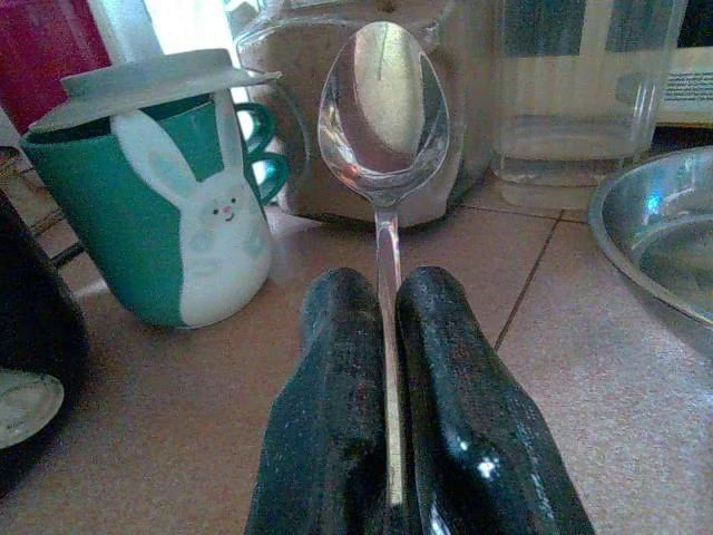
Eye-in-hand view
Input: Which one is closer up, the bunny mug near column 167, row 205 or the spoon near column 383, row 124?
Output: spoon
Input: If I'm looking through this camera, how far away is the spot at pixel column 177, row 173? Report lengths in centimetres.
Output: 16.3
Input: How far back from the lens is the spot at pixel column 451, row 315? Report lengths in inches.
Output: 3.0
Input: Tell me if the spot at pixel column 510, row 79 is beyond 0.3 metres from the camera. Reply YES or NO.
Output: NO
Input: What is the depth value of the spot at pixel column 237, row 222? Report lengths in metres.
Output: 0.189
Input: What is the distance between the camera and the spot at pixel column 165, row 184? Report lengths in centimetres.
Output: 16.2
